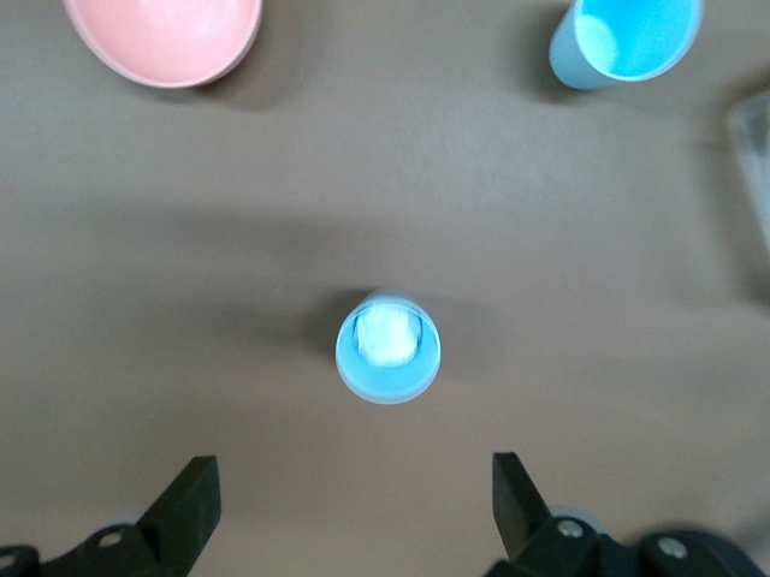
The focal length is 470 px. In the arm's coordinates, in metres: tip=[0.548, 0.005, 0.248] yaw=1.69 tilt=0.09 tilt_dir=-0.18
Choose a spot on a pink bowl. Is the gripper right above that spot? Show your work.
Pink bowl: pixel (159, 42)
Where the gripper would land: (380, 303)
Offset right in the picture ~ -0.165 m
Offset up in the picture ~ 0.207 m
Picture right, in the arm's axes = (cos(yaw), sin(yaw)) = (cos(1.69), sin(1.69)) = (-0.119, 0.993)
Picture up, in the arm's axes = (-sin(yaw), cos(yaw)) = (-0.993, -0.119)
Move = offset right * picture right + offset up * picture up = -0.165 * (-0.119, 0.993) + 0.207 * (-0.993, -0.119) = (-0.186, -0.188) m
Goal = tip + move = (0.548, 0.005) + (-0.186, -0.188) = (0.362, -0.183) m
Distance to move = sqrt((-0.186)**2 + (-0.188)**2) = 0.264 m
Lined up (within 0.02 m)? 0.264 >= 0.02, so no
